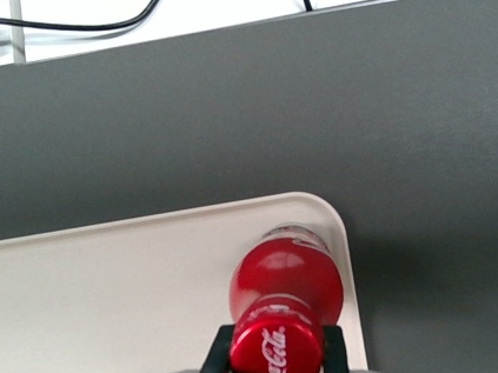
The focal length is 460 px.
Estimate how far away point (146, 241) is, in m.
0.326
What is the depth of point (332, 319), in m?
0.174
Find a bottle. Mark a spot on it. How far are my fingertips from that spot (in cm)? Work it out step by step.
Where the fingertips would meet: at (274, 351), depth ≈ 15.5 cm
Bottle: at (283, 300), depth ≈ 13.4 cm
Ahead = object depth - fingertip depth = 13.4 - 15.5 = -2.1 cm
Right of the fingertips ≈ 0.4 cm
Down from the fingertips ≈ -2.2 cm
Straight-line distance = √(ahead² + right² + down²) = √((-2.1)² + 0.4² + (-2.2)²) = 3.1 cm
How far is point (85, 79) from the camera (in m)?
0.343
